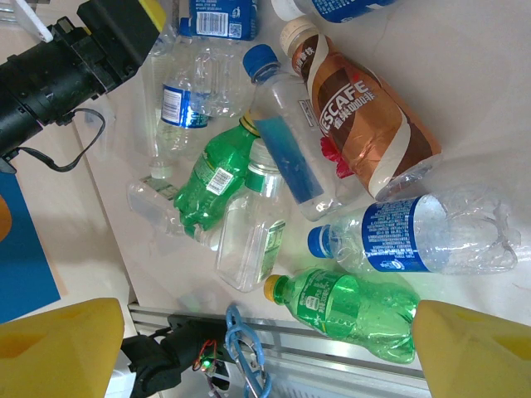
### If the camera pans left, does the brown bottle at (365, 124) leave the frame earlier or later than whatever is at the centre right now?
Earlier.

### Suppose the photo fades out column by column, beginning on the left. Is the green bottle at (353, 311) gone before the middle of the picture?
No.

### With a dark bar growing down from the image's top, would the green bottle at (353, 311) stay uncovered longer than the brown bottle at (365, 124)?
Yes.

